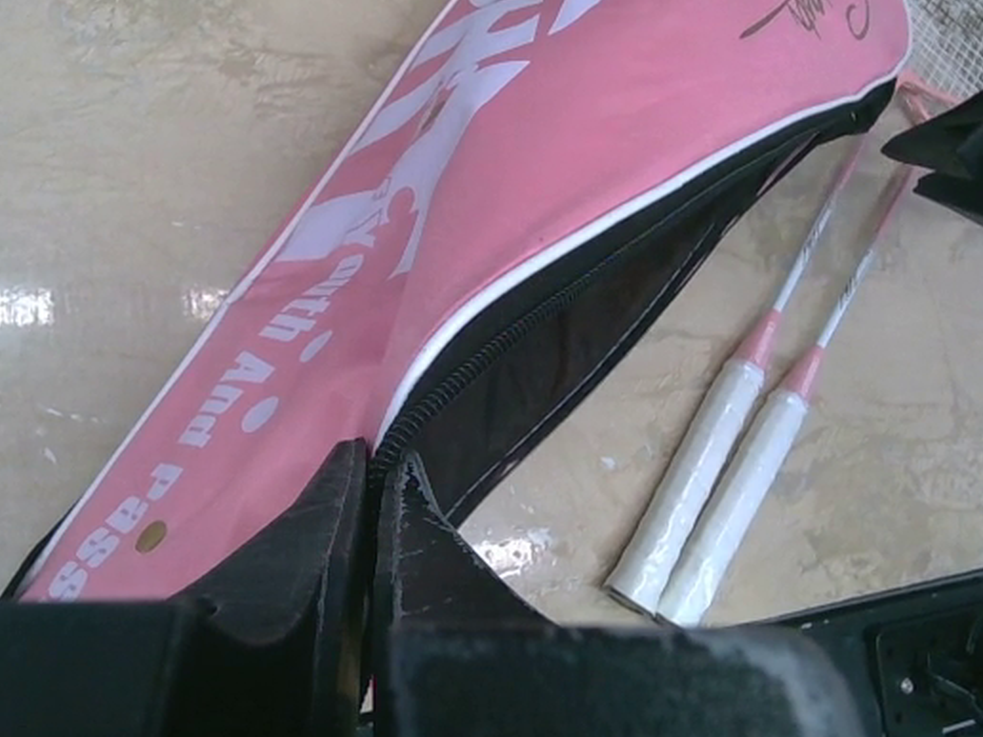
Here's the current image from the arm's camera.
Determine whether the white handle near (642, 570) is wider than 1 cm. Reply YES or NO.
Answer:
YES
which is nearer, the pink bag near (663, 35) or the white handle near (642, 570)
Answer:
pink bag
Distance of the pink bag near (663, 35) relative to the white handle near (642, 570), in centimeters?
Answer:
28.9
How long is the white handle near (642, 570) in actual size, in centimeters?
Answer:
16.3
